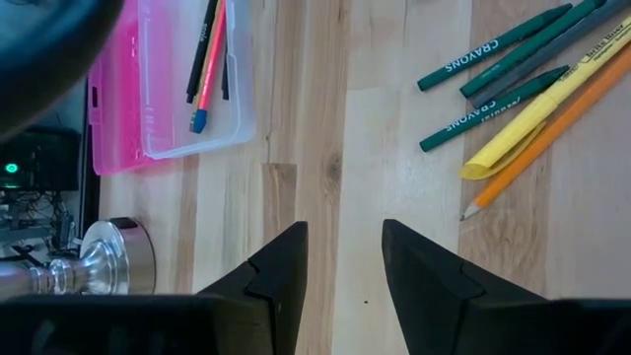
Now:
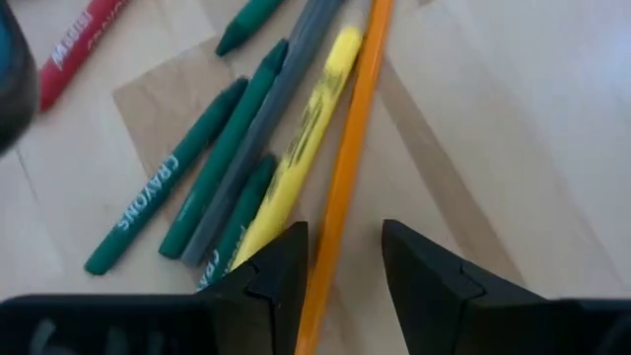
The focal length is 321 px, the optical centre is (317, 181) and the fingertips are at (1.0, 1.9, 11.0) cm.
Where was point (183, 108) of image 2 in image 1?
[512, 12]
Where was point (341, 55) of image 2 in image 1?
out of view
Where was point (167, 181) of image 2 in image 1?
[485, 54]
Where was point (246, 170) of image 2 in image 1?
[536, 64]
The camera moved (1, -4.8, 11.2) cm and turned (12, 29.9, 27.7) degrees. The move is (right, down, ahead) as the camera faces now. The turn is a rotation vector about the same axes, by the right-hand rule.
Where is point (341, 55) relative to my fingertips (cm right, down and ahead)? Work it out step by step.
Same point in image 1: out of view, so can't triangulate
Depth by eye ≈ 10.9 cm
Right of the camera = (x - centre x) * depth / focal length = (341 - 317) * 10.9 / 321 = 0.8 cm
Down from the camera = (y - centre y) * depth / focal length = (55 - 181) * 10.9 / 321 = -4.3 cm
From the fingertips = (right, down, depth) - fingertips = (0.8, -4.3, 10.9) - (1.0, 1.9, 11.0) = (-0.2, -6.2, -0.1) cm
Would the fingertips close on that exact spot? no
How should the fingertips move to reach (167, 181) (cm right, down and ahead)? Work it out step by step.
Same point in image 1: (485, 54)
Lens distortion: small
With the camera's turn undone = (485, 54) rotated by (-12, -29.9, -27.7) degrees = (254, 115)
Shift in x = 254 - 167 = 87 px
Pixels from centre = 254 - 317 = -63 px
Depth = (focal length * move right - pixels from centre * move ahead) / shift = (321 * 1 - (-63) * 11.2) / 87 = (321 - (-705.6)) / 87 = 1026.6 / 87 = 11.8 cm
Right of the camera = (x - centre x) * depth / focal length = (167 - 317) * 11.8 / 321 = -5.5 cm
Down from the camera = (y - centre y) * depth / focal length = (181 - 181) * 11.8 / 321 = 0.0 cm
From the fingertips = (right, down, depth) - fingertips = (-5.5, 0.0, 11.8) - (1.0, 1.9, 11.0) = (-6.5, -1.9, 0.8) cm
Would the fingertips close on that exact spot? no
